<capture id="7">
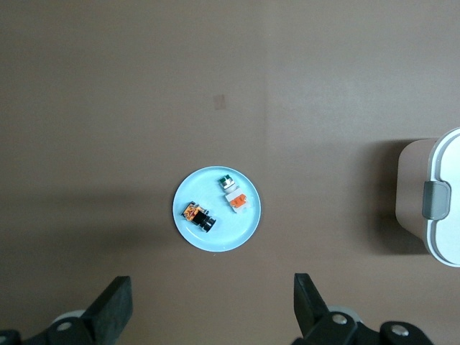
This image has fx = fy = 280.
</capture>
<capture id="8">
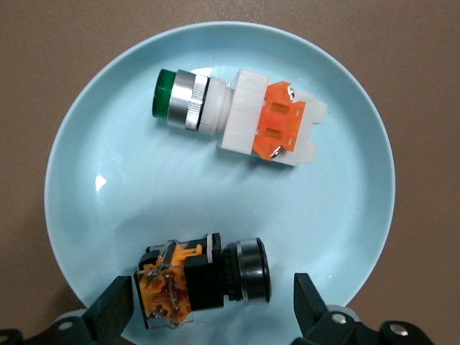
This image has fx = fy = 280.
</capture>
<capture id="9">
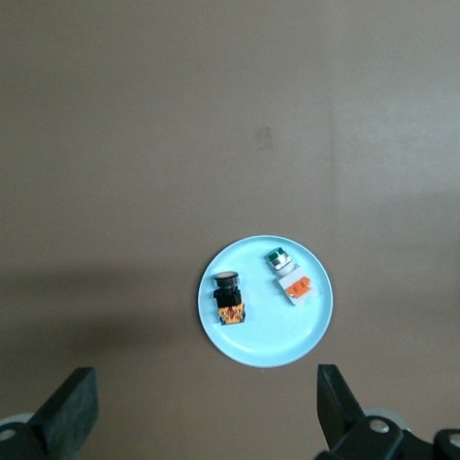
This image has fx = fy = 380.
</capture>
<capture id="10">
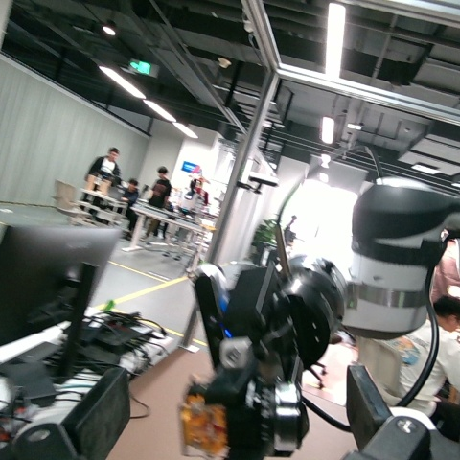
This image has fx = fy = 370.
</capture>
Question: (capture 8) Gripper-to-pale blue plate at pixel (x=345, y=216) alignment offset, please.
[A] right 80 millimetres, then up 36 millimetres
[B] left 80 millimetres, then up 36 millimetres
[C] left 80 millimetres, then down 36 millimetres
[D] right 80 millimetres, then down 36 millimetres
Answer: [A] right 80 millimetres, then up 36 millimetres

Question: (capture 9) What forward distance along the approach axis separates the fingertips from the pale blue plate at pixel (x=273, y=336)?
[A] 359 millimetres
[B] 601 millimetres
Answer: [A] 359 millimetres

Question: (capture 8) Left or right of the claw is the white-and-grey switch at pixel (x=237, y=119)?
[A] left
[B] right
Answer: [B] right

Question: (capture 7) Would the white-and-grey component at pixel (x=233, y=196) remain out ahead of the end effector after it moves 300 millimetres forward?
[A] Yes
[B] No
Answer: [A] Yes

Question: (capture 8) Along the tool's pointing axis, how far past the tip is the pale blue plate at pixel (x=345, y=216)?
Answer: 11 millimetres.

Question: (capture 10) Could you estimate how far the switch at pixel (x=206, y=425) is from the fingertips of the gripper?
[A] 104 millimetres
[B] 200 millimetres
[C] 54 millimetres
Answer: [A] 104 millimetres

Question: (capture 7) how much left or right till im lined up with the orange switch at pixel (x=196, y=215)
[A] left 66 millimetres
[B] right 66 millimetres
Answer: [A] left 66 millimetres

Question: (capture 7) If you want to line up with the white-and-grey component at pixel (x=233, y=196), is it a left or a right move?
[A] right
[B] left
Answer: [A] right

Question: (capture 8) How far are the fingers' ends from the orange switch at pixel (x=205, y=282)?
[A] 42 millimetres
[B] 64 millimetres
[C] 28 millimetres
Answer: [C] 28 millimetres

